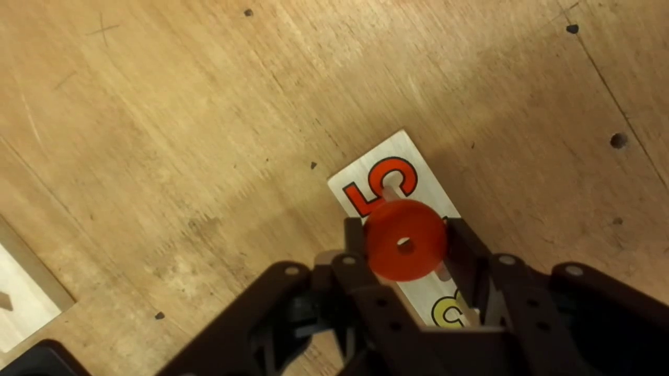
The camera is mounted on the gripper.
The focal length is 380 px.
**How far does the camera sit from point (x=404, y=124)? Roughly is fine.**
22 centimeters

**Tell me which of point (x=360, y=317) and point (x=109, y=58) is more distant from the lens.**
point (x=109, y=58)

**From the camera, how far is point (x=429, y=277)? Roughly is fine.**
24 centimeters

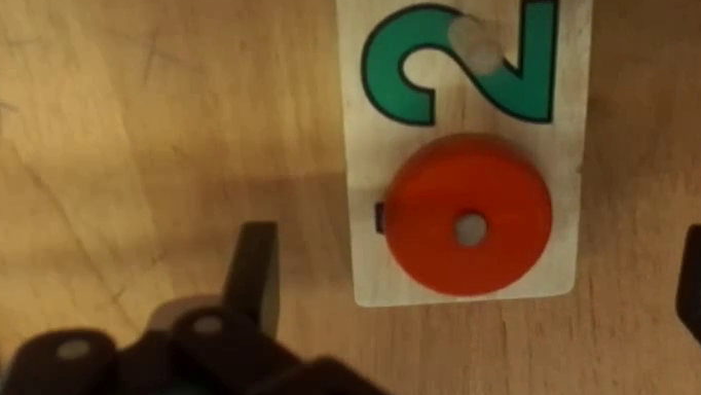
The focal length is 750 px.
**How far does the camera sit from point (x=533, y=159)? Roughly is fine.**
17 centimeters

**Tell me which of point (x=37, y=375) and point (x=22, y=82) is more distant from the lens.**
point (x=22, y=82)

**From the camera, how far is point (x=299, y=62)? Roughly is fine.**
17 centimeters

